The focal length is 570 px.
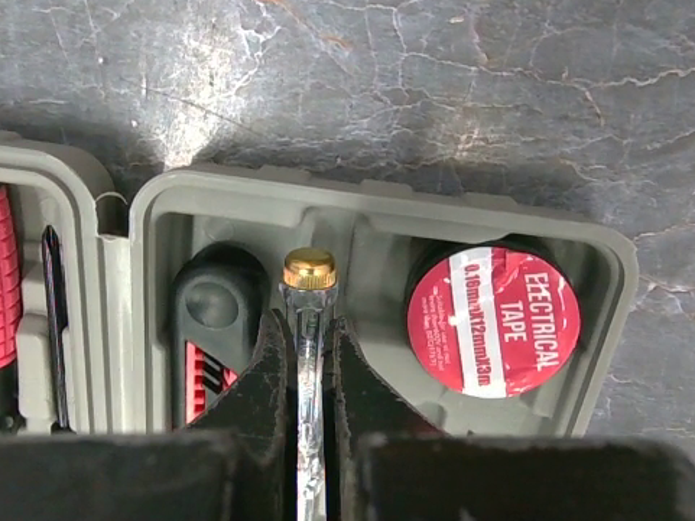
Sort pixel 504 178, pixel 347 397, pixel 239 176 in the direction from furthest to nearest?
pixel 504 178 → pixel 239 176 → pixel 347 397

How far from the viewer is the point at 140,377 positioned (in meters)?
0.15

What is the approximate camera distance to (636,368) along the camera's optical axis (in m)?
0.17

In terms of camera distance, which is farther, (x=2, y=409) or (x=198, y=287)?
(x=2, y=409)

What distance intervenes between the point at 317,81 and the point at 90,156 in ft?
0.20

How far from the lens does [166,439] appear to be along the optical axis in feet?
0.11

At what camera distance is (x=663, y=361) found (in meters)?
0.17

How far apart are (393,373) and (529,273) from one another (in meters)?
0.04

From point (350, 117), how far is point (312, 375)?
72 millimetres

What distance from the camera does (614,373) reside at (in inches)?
6.73

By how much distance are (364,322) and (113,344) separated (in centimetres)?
6.8

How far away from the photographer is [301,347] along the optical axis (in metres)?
0.12

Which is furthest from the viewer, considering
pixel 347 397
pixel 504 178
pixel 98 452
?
pixel 504 178

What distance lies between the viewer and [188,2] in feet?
0.45

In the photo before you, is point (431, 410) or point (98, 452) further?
point (431, 410)

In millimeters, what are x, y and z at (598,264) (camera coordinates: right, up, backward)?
(61, -1, -140)

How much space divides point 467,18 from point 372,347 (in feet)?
0.28

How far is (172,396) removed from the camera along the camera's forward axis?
16.0cm

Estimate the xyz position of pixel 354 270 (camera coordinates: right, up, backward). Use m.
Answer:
(0.002, -0.003, -0.153)

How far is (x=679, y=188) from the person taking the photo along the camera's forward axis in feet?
0.49

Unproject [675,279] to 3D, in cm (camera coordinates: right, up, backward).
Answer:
(9.0, -0.5, -15.9)

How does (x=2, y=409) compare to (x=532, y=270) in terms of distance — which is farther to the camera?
(x=2, y=409)

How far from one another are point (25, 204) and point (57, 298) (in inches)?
1.08
